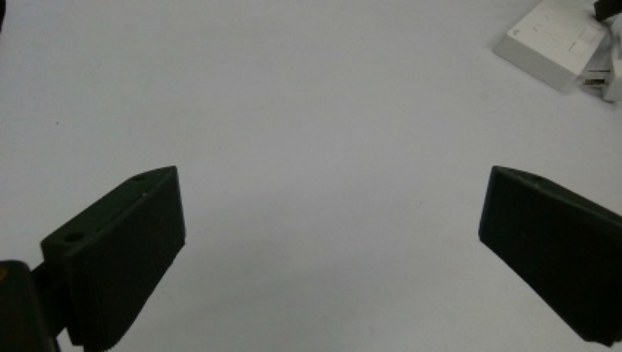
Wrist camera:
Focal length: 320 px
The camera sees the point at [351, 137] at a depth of 25.9 cm.
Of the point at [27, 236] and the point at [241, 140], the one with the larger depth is the point at [241, 140].
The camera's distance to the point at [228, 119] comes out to 24.7 cm.
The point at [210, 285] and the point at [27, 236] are 10.6 cm apart.
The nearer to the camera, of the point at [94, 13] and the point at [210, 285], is the point at [210, 285].
